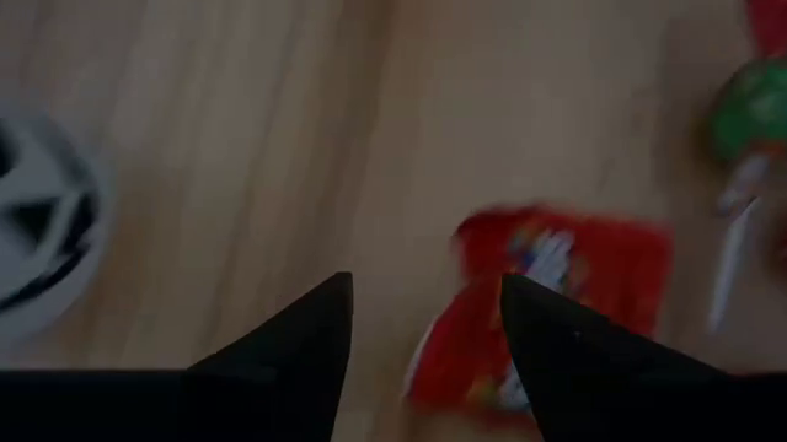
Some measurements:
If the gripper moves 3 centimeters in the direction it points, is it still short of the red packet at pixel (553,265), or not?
No
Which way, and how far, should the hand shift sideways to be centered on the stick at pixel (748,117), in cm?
9.9 centimeters right
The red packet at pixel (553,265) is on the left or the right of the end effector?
Right
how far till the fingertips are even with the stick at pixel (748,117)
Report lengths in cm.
3.0 centimeters
